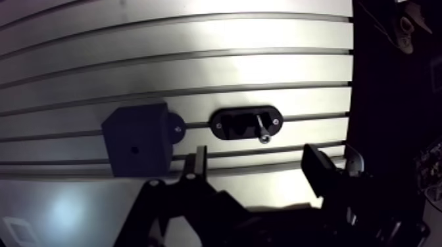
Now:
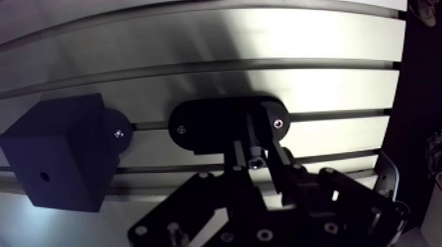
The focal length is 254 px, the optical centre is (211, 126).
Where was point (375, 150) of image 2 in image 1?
[342, 142]
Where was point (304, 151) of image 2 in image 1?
[292, 141]
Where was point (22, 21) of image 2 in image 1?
[111, 51]
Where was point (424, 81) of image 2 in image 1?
[407, 104]
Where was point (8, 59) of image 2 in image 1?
[95, 76]
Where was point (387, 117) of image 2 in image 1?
[347, 118]
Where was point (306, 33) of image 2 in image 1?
[290, 68]
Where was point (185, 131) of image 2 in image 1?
[221, 126]
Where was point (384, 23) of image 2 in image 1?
[338, 58]
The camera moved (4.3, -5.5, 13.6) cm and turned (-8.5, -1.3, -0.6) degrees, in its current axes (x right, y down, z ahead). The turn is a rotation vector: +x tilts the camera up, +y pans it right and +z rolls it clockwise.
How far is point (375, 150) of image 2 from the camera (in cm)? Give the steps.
In image 1: (342, 142)
Lens distortion: too large to triangulate
Depth by eye ≈ 24.3 cm
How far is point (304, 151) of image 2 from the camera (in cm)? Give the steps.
In image 1: (292, 141)
Lens distortion: too large to triangulate
Depth by eye ≈ 23.6 cm
